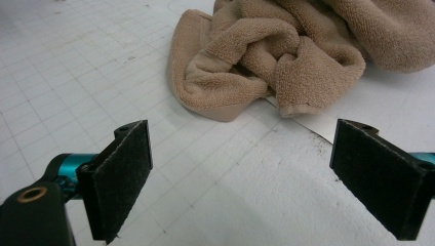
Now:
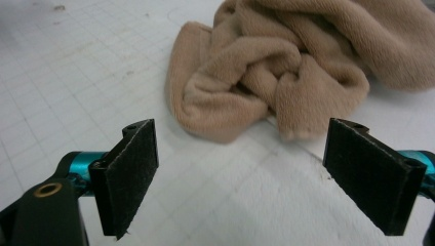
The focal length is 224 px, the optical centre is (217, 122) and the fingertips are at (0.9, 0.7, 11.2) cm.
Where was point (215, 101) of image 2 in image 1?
[217, 80]
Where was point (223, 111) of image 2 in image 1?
[224, 89]
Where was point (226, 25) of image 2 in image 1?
[226, 9]
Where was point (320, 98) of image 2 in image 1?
[318, 75]
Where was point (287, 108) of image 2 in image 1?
[287, 83]
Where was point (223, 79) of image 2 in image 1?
[224, 59]
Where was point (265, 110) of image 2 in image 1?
[265, 88]
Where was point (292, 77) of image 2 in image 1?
[291, 57]
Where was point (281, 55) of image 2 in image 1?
[280, 35]
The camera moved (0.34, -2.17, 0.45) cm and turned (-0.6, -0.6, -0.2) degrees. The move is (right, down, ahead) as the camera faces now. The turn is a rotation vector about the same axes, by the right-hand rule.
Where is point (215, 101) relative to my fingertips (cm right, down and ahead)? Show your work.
In image 1: (217, 80)
Lens distortion: small
Corrected for the turn = (217, 80) rotated by (0.6, 0.6, 0.2) degrees = (219, 78)
Disparity in y = 78 − 101 = -23 px
Pixels from centre = 78 − 122 = -44 px
Depth = (focal length × move down − pixels from centre × move ahead) / disparity = (224 × (-2.17) − (-44) × 0.45) / (-23) = (-486.08 − (-19.8)) / (-23) = -466.28 / (-23) = 20.3 cm
Right of the camera = (x − centre x) × depth / focal length = (215 − 217) × 20.3 / 224 = -0.2 cm
Down from the camera = (y − centre y) × depth / focal length = (101 − 122) × 20.3 / 224 = -1.9 cm
Offset = (right, down, depth) − fingertips = (-0.2, -1.9, 20.3) − (0.9, 0.7, 11.2) = (-1.1, -2.6, 9.1) cm
Between the fingers? no
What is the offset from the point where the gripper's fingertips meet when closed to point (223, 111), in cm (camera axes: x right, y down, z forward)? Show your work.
In image 1: (224, 89)
Lens distortion: small
Corrected for the turn = (224, 89) rotated by (0.6, 0.6, 0.2) degrees = (226, 87)
Disparity in y = 87 − 111 = -24 px
Pixels from centre = 87 − 122 = -35 px
Depth = (focal length × move down − pixels from centre × move ahead) / disparity = (224 × (-2.17) − (-35) × 0.45) / (-24) = (-486.08 − (-15.75)) / (-24) = -470.33 / (-24) = 19.6 cm
Right of the camera = (x − centre x) × depth / focal length = (223 − 217) × 19.6 / 224 = 0.5 cm
Down from the camera = (y − centre y) × depth / focal length = (111 − 122) × 19.6 / 224 = -1.0 cm
Offset = (right, down, depth) − fingertips = (0.5, -1.0, 19.6) − (0.9, 0.7, 11.2) = (-0.4, -1.7, 8.4) cm
Between the fingers? no
